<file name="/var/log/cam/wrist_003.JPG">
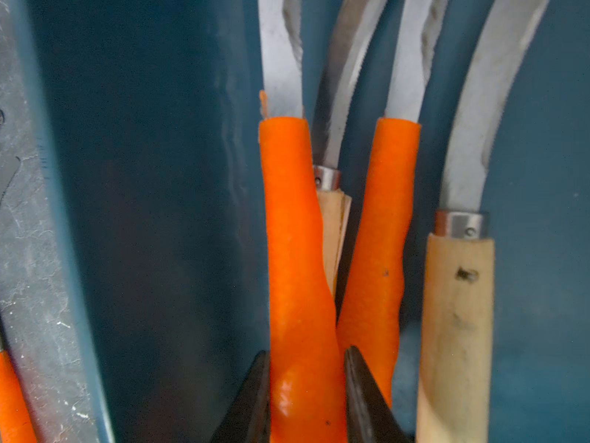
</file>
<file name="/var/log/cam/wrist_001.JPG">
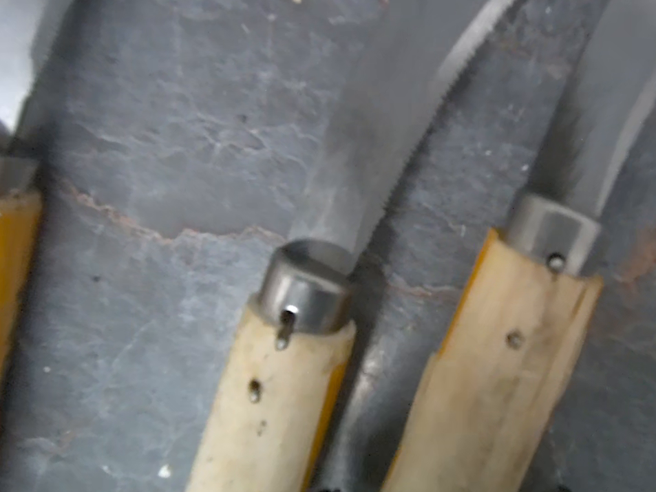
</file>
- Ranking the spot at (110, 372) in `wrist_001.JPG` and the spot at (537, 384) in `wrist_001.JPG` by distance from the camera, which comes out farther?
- The spot at (110, 372) in `wrist_001.JPG`.
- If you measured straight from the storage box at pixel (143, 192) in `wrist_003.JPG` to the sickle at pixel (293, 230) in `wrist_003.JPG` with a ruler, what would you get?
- ~51 mm.
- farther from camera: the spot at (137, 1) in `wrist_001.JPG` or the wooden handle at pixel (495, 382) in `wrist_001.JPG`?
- The spot at (137, 1) in `wrist_001.JPG`.
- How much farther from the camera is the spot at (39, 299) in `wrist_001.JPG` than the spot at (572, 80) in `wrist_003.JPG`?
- 47 mm.
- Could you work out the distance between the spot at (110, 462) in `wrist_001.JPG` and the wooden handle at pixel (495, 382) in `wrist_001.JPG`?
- ~98 mm.
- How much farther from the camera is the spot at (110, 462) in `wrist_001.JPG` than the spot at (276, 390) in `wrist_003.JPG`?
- 49 mm.
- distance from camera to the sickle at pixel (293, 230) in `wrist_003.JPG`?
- ~77 mm.
